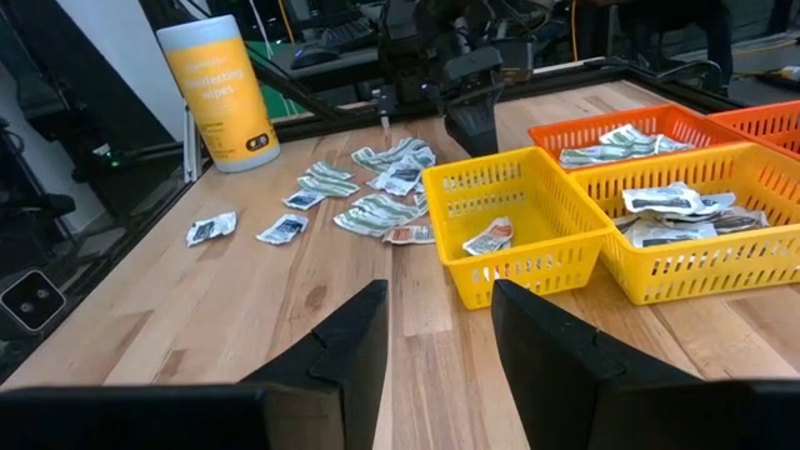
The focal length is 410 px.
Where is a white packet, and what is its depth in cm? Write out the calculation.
Position in the image: (215, 226)
Endpoints: (187, 236), (236, 220)
Size in pixels = √((236 - 187)² + (236 - 220)²) = 52 px
Actual size ≈ 5.8 cm
Depth = focal length · actual size / size in pixels = 410 · 5.8 / 52 = 45.7 cm
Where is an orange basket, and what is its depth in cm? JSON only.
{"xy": [673, 120], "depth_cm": 40.6}
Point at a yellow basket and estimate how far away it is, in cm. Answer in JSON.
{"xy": [513, 183], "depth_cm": 38.8}
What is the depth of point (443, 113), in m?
0.429
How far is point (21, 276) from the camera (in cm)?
35.4
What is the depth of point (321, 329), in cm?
7.6
